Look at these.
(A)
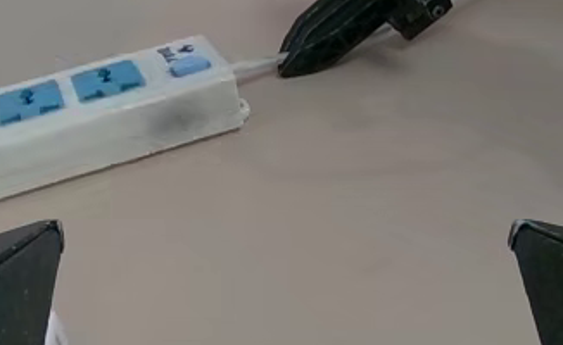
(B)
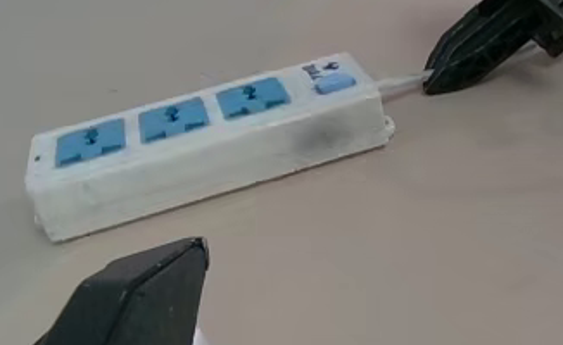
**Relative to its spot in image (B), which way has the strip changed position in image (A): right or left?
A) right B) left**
B

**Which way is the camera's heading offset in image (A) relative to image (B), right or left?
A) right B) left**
A

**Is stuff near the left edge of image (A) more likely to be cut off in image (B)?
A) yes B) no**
B

